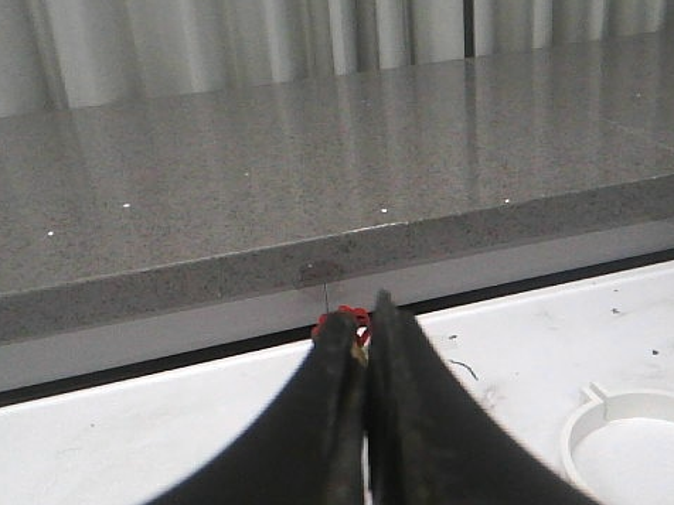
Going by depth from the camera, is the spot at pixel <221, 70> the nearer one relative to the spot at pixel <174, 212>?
No
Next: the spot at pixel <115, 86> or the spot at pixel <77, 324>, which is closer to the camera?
spot at pixel <77, 324>
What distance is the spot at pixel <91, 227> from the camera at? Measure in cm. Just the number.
65.3
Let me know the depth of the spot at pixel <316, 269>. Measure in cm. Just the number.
59.5
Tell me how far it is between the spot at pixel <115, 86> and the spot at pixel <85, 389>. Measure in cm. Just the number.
63.9
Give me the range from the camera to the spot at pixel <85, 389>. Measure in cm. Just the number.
59.0
